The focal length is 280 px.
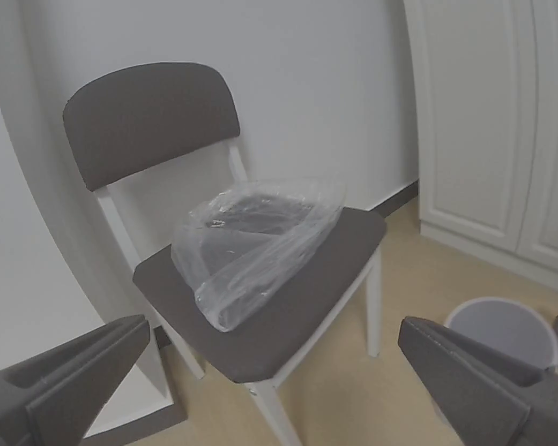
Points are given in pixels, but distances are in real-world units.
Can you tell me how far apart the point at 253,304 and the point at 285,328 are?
0.163 ft

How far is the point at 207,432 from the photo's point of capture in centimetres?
61.1

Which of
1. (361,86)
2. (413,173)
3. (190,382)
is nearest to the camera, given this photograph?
(190,382)

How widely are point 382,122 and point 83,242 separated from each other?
1.127 m

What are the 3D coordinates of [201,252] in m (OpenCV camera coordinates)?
(-0.118, 0.047, 0.419)

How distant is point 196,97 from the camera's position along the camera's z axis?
556 millimetres

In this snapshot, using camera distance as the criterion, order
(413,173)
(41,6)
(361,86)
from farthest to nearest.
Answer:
(413,173) → (361,86) → (41,6)

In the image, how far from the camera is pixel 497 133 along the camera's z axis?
0.656m

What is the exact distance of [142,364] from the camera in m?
0.560

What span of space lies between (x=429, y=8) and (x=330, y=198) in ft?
2.272

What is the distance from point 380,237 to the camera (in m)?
0.474

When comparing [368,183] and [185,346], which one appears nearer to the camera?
[185,346]

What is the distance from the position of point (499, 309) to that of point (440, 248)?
0.553 metres

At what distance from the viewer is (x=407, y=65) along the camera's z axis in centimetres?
105.8

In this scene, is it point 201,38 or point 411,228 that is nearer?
point 201,38

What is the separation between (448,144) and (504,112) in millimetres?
222

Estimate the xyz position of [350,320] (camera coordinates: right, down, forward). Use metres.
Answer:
(0.223, 0.308, 0.847)

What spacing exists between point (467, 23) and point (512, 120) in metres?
0.300

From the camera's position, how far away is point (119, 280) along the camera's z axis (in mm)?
717

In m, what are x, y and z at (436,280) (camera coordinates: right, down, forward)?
(0.543, 0.211, 0.889)

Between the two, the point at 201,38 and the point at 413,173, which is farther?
the point at 413,173

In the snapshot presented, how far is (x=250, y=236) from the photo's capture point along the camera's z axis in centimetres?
45.4

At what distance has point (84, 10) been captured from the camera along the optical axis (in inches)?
17.49
